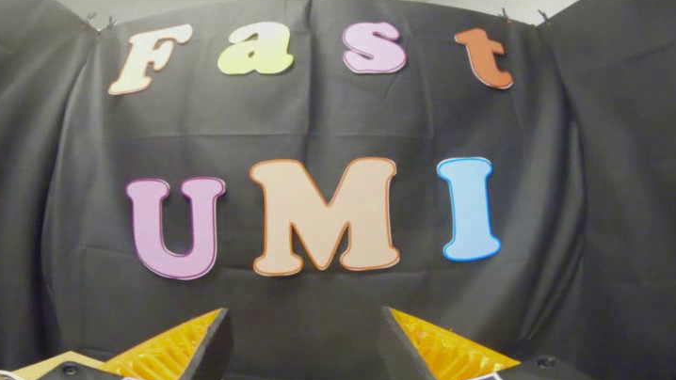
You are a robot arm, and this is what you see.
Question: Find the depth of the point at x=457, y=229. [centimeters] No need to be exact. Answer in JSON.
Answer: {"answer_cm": 75}

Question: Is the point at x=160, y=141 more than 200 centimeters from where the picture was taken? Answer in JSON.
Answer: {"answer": false}

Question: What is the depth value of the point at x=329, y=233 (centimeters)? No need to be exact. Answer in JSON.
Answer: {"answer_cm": 72}

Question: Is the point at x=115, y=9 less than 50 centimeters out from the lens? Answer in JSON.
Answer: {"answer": false}

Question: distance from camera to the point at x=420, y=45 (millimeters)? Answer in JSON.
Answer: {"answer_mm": 863}

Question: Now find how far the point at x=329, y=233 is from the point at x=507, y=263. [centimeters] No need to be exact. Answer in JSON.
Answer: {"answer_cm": 50}

